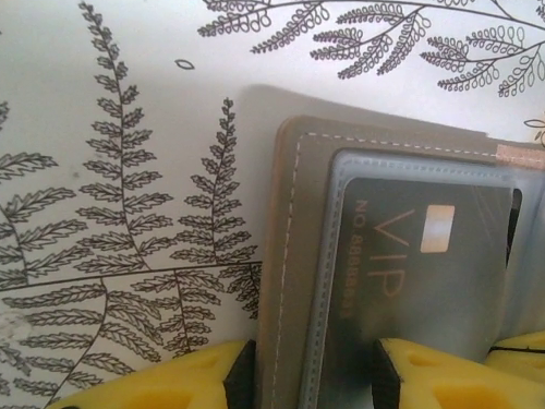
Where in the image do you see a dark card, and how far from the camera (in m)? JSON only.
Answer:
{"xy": [416, 256], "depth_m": 0.091}

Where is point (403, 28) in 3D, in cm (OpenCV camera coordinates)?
(2.9, -3.9, 9.1)

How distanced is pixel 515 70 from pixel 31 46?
10.5cm

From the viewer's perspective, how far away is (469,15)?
9.5 cm

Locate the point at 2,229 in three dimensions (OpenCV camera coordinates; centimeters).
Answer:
(-4.6, 0.4, 7.6)

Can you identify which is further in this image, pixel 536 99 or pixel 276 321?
pixel 536 99

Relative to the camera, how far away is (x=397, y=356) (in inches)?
3.06

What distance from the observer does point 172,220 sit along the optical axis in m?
0.084

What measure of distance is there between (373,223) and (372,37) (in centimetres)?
4.0

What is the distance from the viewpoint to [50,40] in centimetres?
7.3

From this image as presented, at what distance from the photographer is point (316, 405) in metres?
0.090

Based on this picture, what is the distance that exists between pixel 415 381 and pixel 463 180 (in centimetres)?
4.6

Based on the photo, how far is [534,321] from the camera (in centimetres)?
11.2

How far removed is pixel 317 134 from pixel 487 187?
0.045 m

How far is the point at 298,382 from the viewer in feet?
0.288

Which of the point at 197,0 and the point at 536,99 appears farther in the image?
the point at 536,99

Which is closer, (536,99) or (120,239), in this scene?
(120,239)

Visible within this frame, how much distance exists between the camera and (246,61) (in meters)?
0.083
